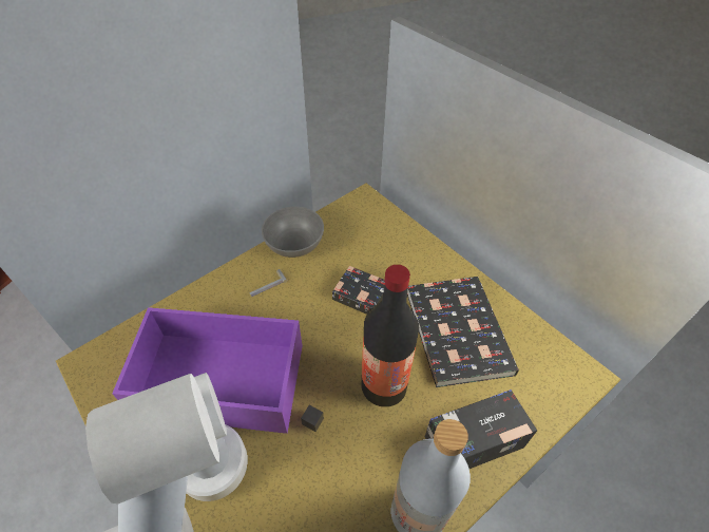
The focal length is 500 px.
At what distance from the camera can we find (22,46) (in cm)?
74.6

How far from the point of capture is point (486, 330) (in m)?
0.888

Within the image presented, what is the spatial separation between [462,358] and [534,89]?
0.436 m

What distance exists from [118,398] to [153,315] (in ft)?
0.505

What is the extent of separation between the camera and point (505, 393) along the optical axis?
760 mm

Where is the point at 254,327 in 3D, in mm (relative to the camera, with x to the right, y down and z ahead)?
(-171, 106, 840)

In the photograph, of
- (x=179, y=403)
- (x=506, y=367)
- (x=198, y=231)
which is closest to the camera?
(x=179, y=403)

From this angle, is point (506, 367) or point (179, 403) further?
point (506, 367)

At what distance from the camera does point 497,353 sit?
0.861 m

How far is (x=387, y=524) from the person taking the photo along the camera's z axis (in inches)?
27.86

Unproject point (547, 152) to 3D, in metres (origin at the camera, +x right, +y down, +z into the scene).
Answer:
(0.301, -0.179, 0.812)

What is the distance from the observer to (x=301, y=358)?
87.0 cm

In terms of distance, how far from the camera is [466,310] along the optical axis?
915 millimetres

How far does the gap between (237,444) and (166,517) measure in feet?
0.940

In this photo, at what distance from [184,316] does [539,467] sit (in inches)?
39.58

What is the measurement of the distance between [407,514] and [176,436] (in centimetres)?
34.7

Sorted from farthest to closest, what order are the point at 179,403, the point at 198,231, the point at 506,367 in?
the point at 198,231 → the point at 506,367 → the point at 179,403

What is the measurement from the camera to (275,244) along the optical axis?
1027 millimetres

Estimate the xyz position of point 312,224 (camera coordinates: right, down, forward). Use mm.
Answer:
(-89, -88, 1044)

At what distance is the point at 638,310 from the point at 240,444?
0.660 meters

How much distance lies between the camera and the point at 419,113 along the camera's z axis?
99.2 cm
